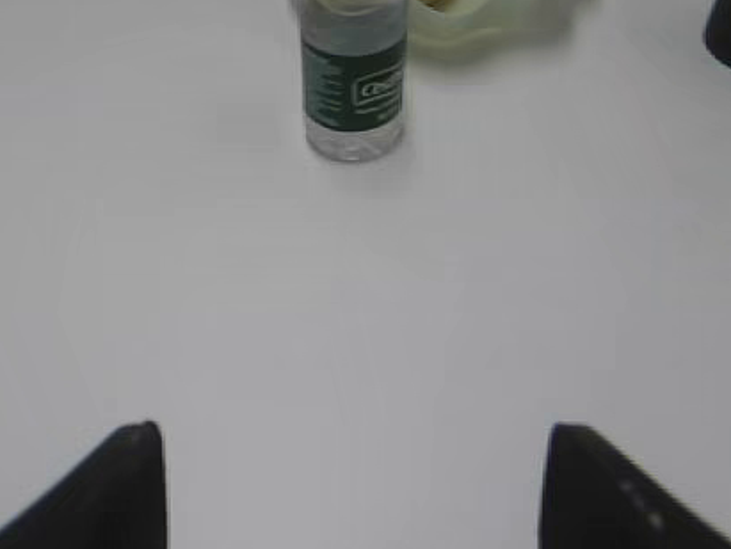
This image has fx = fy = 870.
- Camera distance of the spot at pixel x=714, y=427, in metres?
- 0.398 m.
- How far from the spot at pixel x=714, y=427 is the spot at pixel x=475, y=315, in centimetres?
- 11.6 cm.
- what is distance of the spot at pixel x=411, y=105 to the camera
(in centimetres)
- 54.3 cm.
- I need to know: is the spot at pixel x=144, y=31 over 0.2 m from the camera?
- Yes.
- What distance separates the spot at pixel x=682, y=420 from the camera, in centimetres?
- 40.0 cm.
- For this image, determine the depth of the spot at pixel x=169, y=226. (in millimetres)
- 473 mm.
